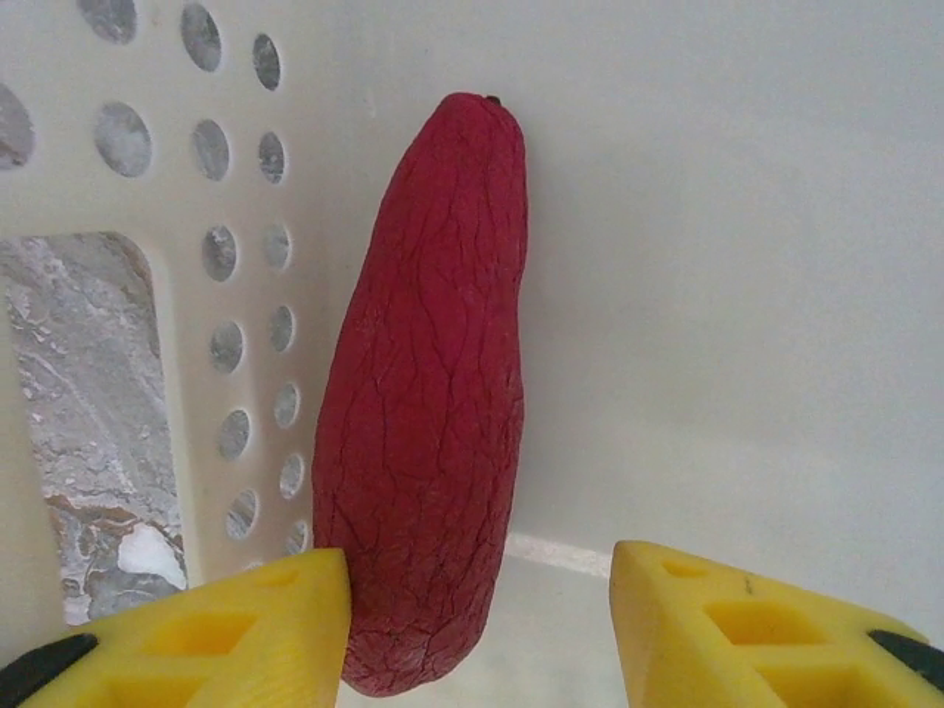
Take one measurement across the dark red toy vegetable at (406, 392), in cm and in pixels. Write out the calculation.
True span ≈ 3.1 cm
Edge pixels: (329, 382), (522, 409)
Span in pixels = √((522 − 329)² + (409 − 382)²) = 195 px
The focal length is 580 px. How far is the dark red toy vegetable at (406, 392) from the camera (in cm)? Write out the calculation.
Distance from the camera = focal length × true span / span in pixels = 580 × 3.1 / 195 = 9.2 cm
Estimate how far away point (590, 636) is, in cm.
13.1
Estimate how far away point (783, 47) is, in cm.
9.6
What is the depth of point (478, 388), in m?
0.087
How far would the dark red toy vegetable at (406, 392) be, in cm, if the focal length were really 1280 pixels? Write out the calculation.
Distance from the camera = focal length × true span / span in pixels = 1280 × 3.1 / 195 = 20.3 cm
